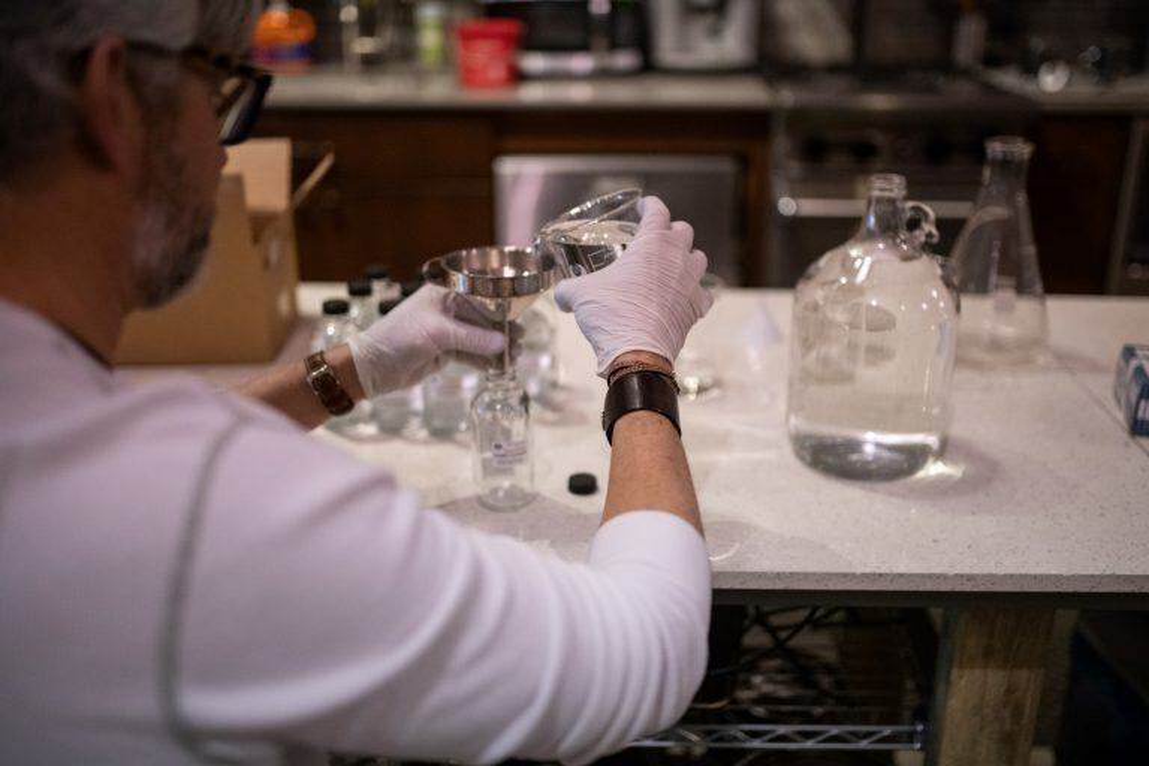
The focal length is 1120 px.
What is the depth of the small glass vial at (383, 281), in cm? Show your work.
Endpoints: (378, 263), (389, 299)
True size ≈ 5.2 cm
Apparent size = √((389 - 378)² + (299 - 263)²) = 38 px
Depth = focal length · true size / apparent size = 1120 · 5.2 / 38 = 153.3 cm
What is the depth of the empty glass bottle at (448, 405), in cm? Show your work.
Endpoints: (451, 361), (451, 438)
True size ≈ 10.0 cm
Apparent size = 438 - 361 = 77 px
Depth = focal length · true size / apparent size = 1120 · 10.0 / 77 = 145.5 cm
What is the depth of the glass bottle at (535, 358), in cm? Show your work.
Endpoints: (536, 302), (536, 402)
True size ≈ 13.7 cm
Apparent size = 402 - 302 = 100 px
Depth = focal length · true size / apparent size = 1120 · 13.7 / 100 = 153.4 cm
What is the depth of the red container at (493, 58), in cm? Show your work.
Endpoints: (489, 18), (489, 89)
True size ≈ 22.1 cm
Apparent size = 89 - 18 = 71 px
Depth = focal length · true size / apparent size = 1120 · 22.1 / 71 = 348.6 cm
